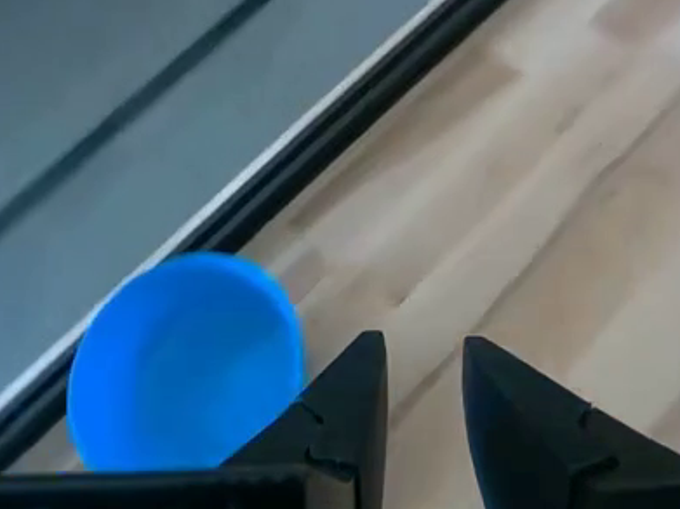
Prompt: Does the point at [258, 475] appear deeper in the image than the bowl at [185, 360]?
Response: Nope

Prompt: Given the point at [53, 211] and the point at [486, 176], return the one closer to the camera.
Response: The point at [486, 176]

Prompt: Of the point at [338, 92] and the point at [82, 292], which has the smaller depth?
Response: The point at [338, 92]

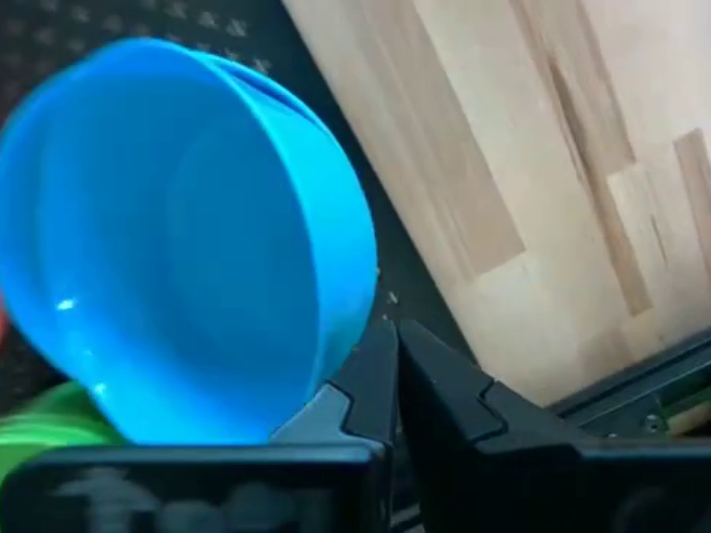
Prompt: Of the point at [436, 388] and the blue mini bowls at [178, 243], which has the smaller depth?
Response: The point at [436, 388]

